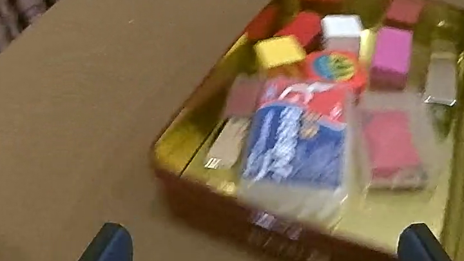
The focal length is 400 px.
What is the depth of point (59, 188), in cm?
24.2
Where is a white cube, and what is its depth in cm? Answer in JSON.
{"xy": [341, 31], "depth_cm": 29.2}
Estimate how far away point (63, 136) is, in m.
0.274
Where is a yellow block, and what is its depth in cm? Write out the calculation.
Pixel: (280, 55)
Endpoints: (256, 55), (305, 55)
Size in pixels = 305 - 256 = 49 px
Real size: about 3.5 cm
Distance from the camera = focal length * real size / size in pixels = 400 * 3.5 / 49 = 28.6 cm
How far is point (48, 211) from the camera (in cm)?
23.0
